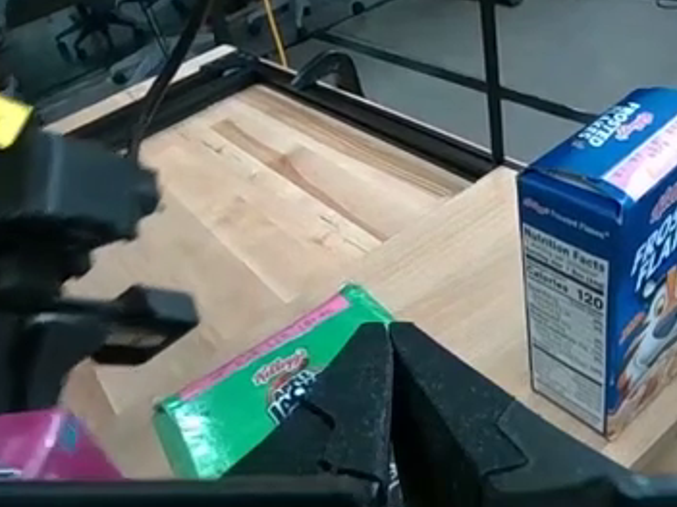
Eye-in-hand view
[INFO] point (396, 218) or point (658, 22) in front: point (396, 218)
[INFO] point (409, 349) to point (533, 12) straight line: 3511 mm
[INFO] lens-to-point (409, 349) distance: 92 mm
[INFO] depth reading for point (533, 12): 3211 mm
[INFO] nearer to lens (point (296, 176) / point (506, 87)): point (296, 176)
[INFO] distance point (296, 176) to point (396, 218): 132 mm
